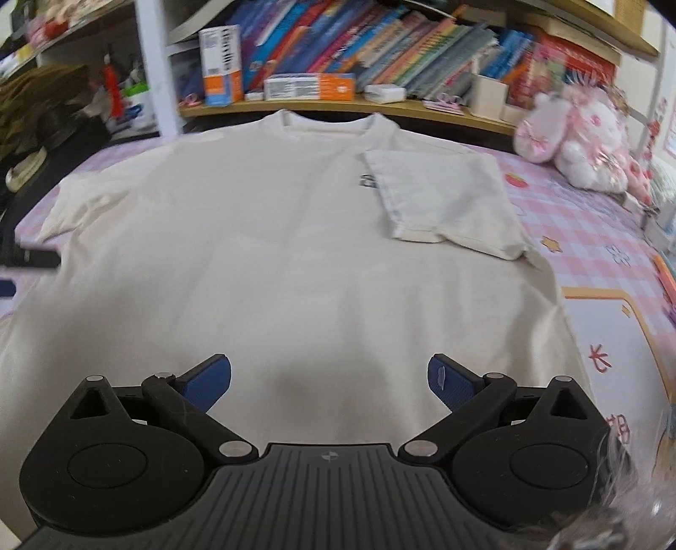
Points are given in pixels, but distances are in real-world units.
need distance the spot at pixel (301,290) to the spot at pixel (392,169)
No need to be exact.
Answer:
201 millimeters.
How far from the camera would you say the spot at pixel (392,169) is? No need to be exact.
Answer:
343 millimeters.
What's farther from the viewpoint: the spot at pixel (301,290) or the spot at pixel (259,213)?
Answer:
The spot at pixel (259,213).
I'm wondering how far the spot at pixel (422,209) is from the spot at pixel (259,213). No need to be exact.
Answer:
156 millimeters.
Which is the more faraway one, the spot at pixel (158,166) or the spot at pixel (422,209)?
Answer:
The spot at pixel (158,166).
